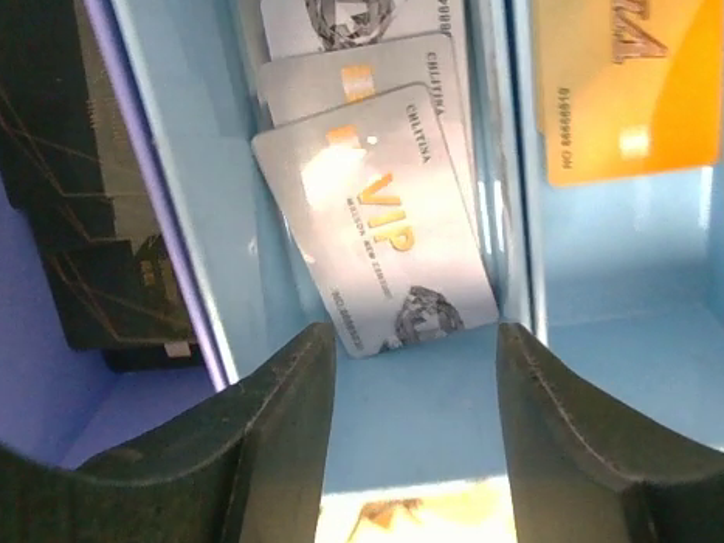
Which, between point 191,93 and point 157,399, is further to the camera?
point 157,399

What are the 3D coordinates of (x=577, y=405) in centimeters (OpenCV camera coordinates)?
(3.0, 1.9, 9.1)

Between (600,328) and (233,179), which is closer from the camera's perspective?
(233,179)

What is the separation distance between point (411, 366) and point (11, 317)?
119 millimetres

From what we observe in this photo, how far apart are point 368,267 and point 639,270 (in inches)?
3.62

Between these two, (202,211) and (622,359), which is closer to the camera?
(202,211)

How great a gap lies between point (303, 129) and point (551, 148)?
7.5 cm

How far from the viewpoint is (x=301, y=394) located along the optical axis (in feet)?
0.344

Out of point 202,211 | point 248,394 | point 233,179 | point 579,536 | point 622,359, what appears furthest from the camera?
point 622,359

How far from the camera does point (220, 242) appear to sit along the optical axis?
0.166m

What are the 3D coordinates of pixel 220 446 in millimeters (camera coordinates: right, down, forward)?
(-16, 20, 80)

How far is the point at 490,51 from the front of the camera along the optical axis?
0.135 m

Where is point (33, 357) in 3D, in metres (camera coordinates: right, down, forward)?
(-0.097, 0.025, 0.210)

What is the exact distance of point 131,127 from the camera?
142 mm

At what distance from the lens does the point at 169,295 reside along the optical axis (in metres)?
0.214

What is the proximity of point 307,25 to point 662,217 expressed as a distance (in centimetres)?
12.7

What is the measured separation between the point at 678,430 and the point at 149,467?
0.150 metres

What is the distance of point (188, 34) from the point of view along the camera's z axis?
15.9 cm

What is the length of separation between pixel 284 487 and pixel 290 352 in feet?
0.104

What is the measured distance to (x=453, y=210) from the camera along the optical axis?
206mm

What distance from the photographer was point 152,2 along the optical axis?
14.3 cm

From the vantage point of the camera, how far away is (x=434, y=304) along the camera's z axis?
0.727 feet

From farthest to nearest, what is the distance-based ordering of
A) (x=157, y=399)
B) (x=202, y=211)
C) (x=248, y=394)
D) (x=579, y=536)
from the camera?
(x=157, y=399) > (x=202, y=211) > (x=248, y=394) > (x=579, y=536)
